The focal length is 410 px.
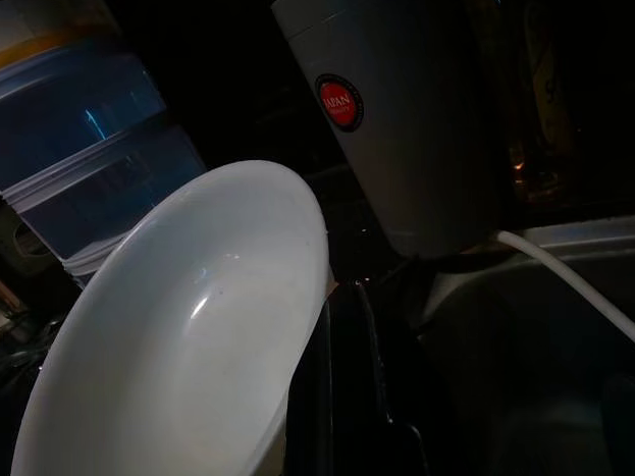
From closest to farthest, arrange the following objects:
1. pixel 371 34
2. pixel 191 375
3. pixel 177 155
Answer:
pixel 191 375
pixel 371 34
pixel 177 155

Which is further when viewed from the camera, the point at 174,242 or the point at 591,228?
the point at 591,228

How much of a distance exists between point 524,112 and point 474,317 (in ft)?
0.57

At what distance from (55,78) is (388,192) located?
36.1 cm

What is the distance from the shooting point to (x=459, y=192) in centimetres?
32.7

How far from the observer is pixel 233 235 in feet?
0.64

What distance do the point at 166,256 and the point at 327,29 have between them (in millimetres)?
186

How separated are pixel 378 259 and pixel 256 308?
0.793 ft

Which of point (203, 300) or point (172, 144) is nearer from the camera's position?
point (203, 300)

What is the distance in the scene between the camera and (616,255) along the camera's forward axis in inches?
12.31

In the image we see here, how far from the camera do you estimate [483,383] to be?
0.38 meters

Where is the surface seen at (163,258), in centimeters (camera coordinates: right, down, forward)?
(-7.7, 1.0, 20.8)

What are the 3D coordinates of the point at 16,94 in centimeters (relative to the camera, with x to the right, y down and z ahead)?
(-29.9, -14.3, 40.9)

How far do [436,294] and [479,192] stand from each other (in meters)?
0.10

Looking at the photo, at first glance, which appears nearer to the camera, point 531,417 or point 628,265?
point 628,265

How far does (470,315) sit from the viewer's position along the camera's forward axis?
1.185 feet

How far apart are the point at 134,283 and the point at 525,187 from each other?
32.0cm

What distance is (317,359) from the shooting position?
0.08 m

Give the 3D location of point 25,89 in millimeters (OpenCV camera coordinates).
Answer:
(-289, -148, 408)

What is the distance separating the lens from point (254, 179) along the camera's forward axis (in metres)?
0.17

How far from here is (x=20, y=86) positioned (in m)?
0.41

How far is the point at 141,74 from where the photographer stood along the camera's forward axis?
0.51m

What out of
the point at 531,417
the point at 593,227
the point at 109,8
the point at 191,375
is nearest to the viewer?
the point at 191,375
